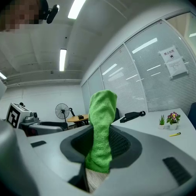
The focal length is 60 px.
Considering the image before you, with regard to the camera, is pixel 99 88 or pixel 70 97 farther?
pixel 70 97

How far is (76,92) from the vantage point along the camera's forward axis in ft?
11.659

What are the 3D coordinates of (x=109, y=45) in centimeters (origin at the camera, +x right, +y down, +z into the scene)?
(33.0, -159.9, 133.9)

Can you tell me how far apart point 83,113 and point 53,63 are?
3419mm

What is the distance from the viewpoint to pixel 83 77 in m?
3.212

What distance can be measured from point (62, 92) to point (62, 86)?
33.4 centimetres

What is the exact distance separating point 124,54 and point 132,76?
58.3cm

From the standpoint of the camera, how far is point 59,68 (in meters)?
2.018

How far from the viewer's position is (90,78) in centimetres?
252.9

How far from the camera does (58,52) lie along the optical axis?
75.90 inches

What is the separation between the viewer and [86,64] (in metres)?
2.777

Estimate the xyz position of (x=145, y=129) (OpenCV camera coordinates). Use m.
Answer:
(0.477, 0.318, 0.429)

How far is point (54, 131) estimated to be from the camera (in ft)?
0.396

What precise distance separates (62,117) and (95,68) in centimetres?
277.8

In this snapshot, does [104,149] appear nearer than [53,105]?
Yes

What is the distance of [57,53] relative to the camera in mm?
1931

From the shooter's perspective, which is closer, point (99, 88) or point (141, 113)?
point (141, 113)
